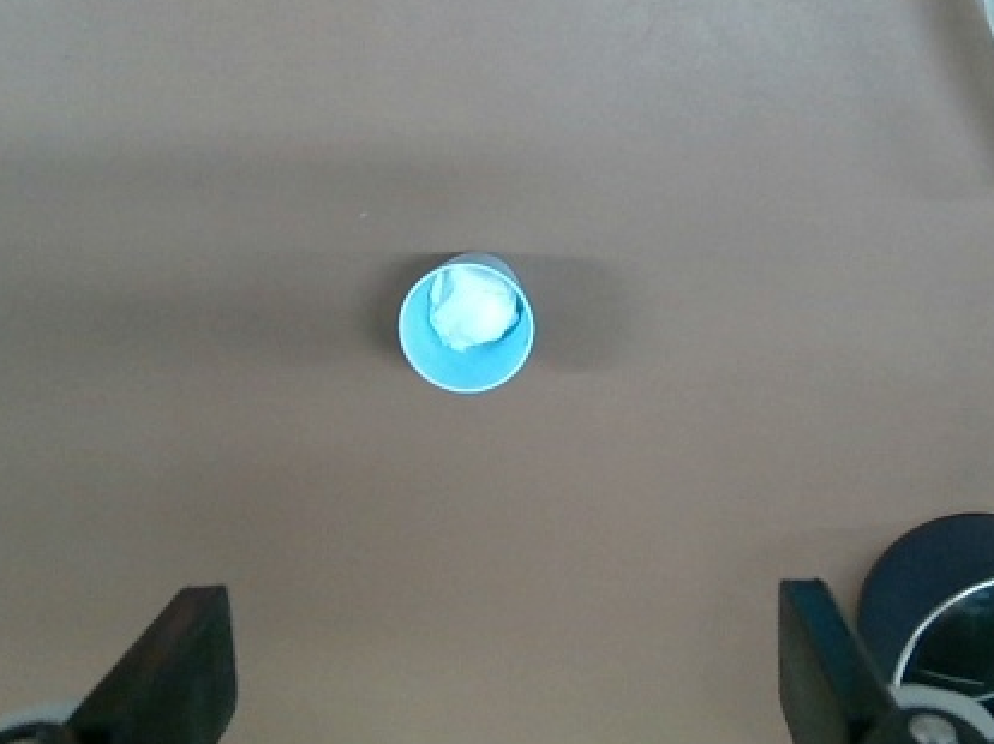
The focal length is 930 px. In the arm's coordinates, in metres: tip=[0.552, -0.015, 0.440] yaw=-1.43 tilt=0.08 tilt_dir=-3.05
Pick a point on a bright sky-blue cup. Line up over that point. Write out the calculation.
Bright sky-blue cup: pixel (459, 370)
Spot straight below the gripper: (549, 212)
Offset right in the image ≈ -0.055 m
Offset up in the image ≈ -0.089 m
Image right, in the arm's axes = (cos(yaw), sin(yaw)) = (cos(-1.43), sin(-1.43)) = (0.140, -0.990)
Image up, in the arm's axes = (-sin(yaw), cos(yaw)) = (0.990, 0.140)
Move = offset right · image right + offset up · image up = -0.055 · (0.140, -0.990) + (-0.089) · (0.990, 0.140) = (-0.096, 0.042) m
Goal = tip + move = (0.552, -0.015) + (-0.096, 0.042) = (0.456, 0.027) m
Length of the move = √((-0.096)² + 0.042²) = 0.105 m
Already lined up (within 0.02 m)? 0.105 ≥ 0.02, so no
